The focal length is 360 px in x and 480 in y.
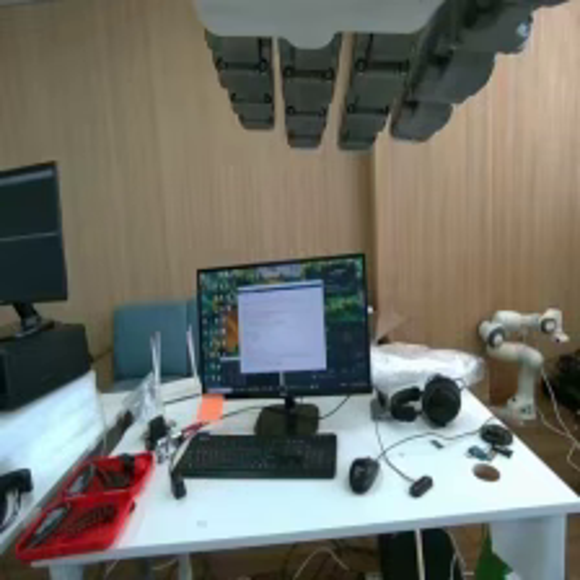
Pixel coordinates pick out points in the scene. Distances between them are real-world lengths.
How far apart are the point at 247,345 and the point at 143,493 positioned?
42.4 cm

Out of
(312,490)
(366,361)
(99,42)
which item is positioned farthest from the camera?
(99,42)

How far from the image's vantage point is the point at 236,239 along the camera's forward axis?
272.3 cm

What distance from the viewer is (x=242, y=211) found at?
106.47 inches

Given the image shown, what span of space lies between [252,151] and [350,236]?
0.894 m

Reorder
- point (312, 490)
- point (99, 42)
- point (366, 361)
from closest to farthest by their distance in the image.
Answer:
point (312, 490)
point (366, 361)
point (99, 42)

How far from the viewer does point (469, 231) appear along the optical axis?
266.6 centimetres

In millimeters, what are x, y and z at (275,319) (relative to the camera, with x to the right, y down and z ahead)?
(-57, 75, 1133)

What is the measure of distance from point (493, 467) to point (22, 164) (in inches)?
126.88

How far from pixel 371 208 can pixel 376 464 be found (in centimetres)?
202.0

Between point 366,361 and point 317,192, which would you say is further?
point 317,192

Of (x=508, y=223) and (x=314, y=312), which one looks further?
(x=508, y=223)

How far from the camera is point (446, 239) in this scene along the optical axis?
264.8cm

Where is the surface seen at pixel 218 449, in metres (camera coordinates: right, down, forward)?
(-0.219, 0.354, 1.036)

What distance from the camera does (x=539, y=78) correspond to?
262.5 centimetres

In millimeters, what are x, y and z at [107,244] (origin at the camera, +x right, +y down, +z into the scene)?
(-1420, -253, 2692)

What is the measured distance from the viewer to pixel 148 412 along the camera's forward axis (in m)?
1.201

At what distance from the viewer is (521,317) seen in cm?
253.6

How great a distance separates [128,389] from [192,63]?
1814 mm

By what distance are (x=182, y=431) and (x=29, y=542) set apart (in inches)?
17.55

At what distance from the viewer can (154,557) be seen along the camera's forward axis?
1734mm

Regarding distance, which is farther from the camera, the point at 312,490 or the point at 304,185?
the point at 304,185

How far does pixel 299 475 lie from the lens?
0.915m
